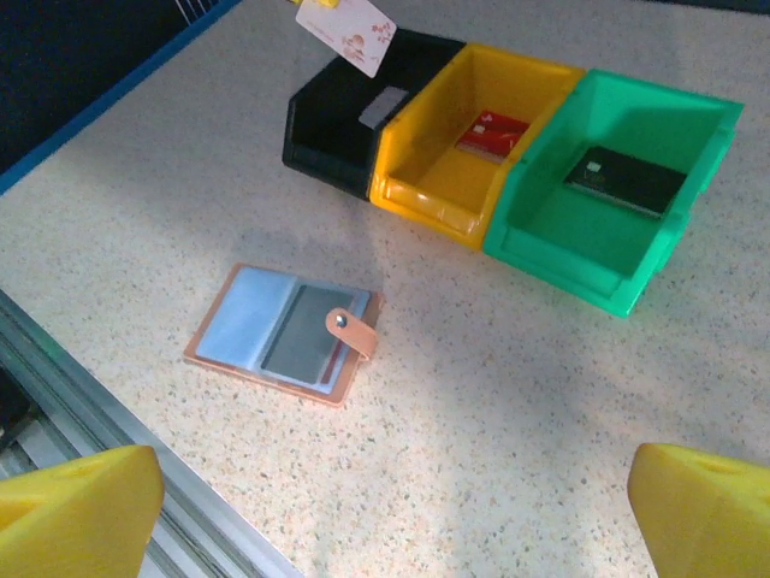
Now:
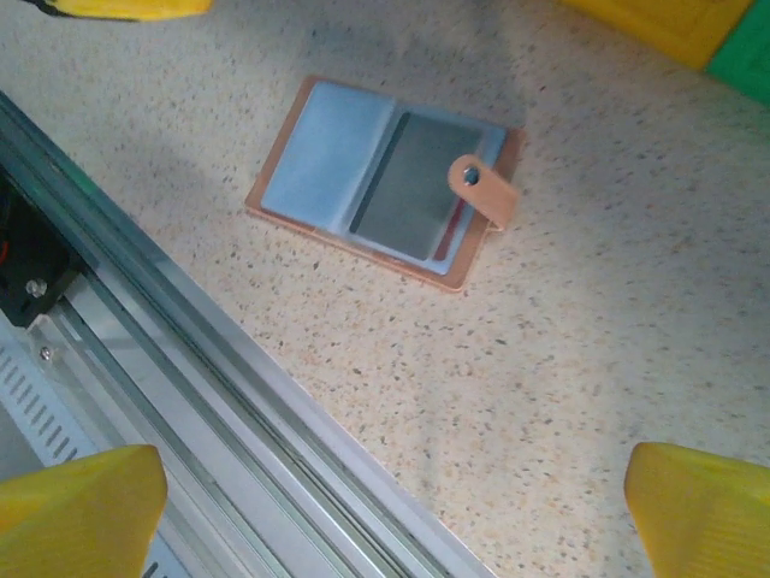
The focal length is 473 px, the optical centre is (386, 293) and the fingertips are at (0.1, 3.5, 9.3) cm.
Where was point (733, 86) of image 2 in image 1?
[501, 260]
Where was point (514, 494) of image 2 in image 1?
[384, 560]
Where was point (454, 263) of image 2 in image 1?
[336, 385]
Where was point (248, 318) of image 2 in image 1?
[178, 442]
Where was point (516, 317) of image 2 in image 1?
[381, 420]
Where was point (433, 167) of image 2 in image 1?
[321, 319]
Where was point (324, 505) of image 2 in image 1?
out of view
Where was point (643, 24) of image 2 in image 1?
[443, 227]
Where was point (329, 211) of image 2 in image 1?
[246, 354]
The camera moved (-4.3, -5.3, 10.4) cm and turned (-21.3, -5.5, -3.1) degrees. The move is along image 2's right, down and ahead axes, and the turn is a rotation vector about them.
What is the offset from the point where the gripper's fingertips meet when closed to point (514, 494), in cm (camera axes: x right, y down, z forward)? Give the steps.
Match in image 1: (384, 560)
Lens distortion: small
With the camera's turn undone = (384, 560) rotated by (21.3, 5.5, 3.1) degrees = (419, 362)
Parallax in y = 362 − 494 = -132 px
Pixels from centre = 362 − 293 = 69 px
Depth = (focal length × move down − pixels from centre × move ahead) / parallax = (473 × (-5.3) − 69 × 10.4) / (-132) = (-2506.9 − 717.6) / (-132) = -3224.5 / (-132) = 24.4 cm
Right of the camera = (x − centre x) × depth / focal length = (514 − 386) × 24.4 / 473 = 6.6 cm
Down from the camera = (y − centre y) × depth / focal length = (494 − 293) × 24.4 / 473 = 10.4 cm
Offset = (right, down, depth) − fingertips = (6.6, 10.4, 24.4) − (0.1, 3.5, 9.3) = (6.5, 6.9, 15.1) cm
If I closed now, would that point be between the fingertips? no
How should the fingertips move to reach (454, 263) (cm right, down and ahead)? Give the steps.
Match in image 1: (336, 385)
Lens distortion: small
With the camera's turn undone = (336, 385) rotated by (21.3, 5.5, 3.1) degrees = (382, 205)
Parallax in x = 382 − 454 = -72 px
Pixels from centre = 382 − 386 = -4 px
Depth = (focal length × move right − pixels from centre × move ahead) / parallax = (473 × (-4.3) − (-4) × 10.4) / (-72) = (-2033.9 − (-41.6)) / (-72) = -1992.3 / (-72) = 27.7 cm
Right of the camera = (x − centre x) × depth / focal length = (454 − 386) × 27.7 / 473 = 4.0 cm
Down from the camera = (y − centre y) × depth / focal length = (263 − 293) × 27.7 / 473 = -1.8 cm
Offset = (right, down, depth) − fingertips = (4.0, -1.8, 27.7) − (0.1, 3.5, 9.3) = (3.9, -5.3, 18.4) cm
If I closed now, would that point be between the fingertips? no
